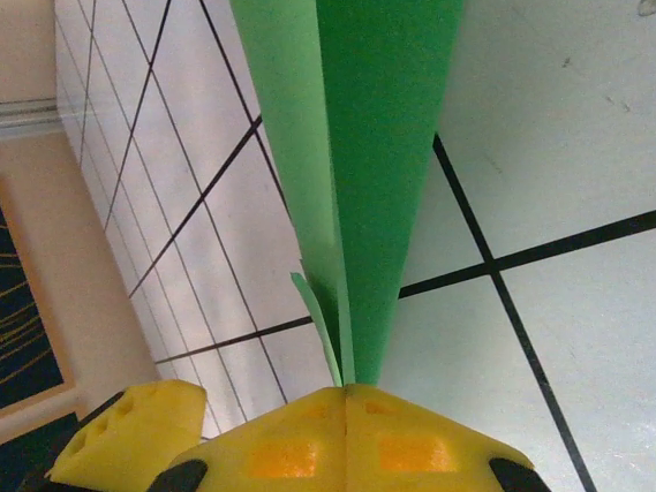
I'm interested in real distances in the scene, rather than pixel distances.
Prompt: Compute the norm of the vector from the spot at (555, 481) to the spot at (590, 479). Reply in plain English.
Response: The spot at (555, 481) and the spot at (590, 479) are 1.4cm apart.

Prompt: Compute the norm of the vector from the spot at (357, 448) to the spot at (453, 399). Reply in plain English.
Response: The spot at (357, 448) and the spot at (453, 399) are 11.7cm apart.

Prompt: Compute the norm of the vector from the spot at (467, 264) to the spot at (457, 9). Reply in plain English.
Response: The spot at (467, 264) and the spot at (457, 9) are 7.5cm apart.

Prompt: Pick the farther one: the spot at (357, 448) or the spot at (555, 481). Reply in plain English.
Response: Of the spot at (357, 448) and the spot at (555, 481), the more distant from the viewpoint is the spot at (555, 481).

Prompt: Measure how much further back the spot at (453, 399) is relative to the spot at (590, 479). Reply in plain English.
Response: How much farther the spot at (453, 399) is than the spot at (590, 479) from the camera: 3.8cm.

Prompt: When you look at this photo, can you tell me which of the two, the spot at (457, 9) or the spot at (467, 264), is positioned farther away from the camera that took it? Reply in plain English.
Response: Measured from the camera, the farther of the spot at (457, 9) and the spot at (467, 264) is the spot at (467, 264).

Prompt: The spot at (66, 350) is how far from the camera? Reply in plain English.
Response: From the lens, the spot at (66, 350) is about 65.2cm away.

